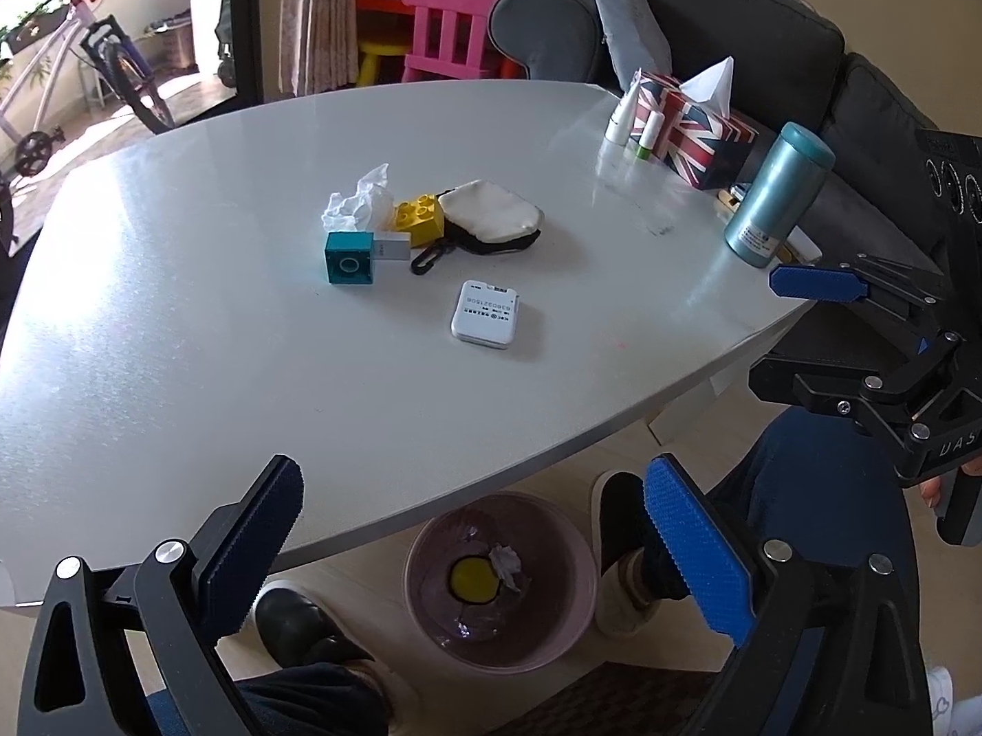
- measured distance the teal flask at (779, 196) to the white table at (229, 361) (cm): 48.8
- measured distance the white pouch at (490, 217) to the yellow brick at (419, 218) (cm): 6.1
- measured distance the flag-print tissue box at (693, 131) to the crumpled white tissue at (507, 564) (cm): 63.9
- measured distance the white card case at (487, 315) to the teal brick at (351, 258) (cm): 9.7
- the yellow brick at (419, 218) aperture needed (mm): 35
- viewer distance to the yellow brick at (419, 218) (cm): 29.2
